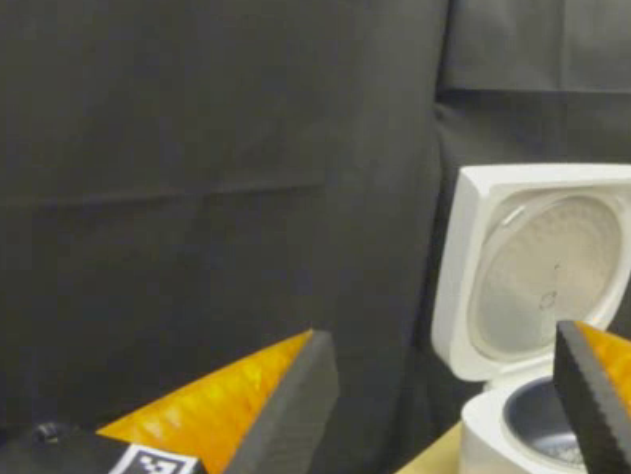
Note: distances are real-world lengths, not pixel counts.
Input: Work out how far pixel (141, 37) is from pixel (351, 409). A rough figure will do.
Output: 920 millimeters.
Input: I'd like the distance from the camera to pixel (351, 409). A rough figure will do.
Output: 1092 millimeters.
Input: Does pixel (155, 158) or pixel (418, 393) sit farther from the camera?
Output: Pixel (418, 393).
Input: Pixel (141, 37) — depth? A rough figure will do.
Output: 621 millimeters.
Input: How far does pixel (223, 296) lie from the point of view of this shot? A rough figure will do.
Output: 826 millimeters.
Input: Tell me: pixel (306, 136) or pixel (86, 407), which is nearer the camera?
Output: Pixel (86, 407).
Input: Give an estimate of the distance between pixel (306, 136) and pixel (223, 296). A rough figure will do.
Output: 345 millimeters.
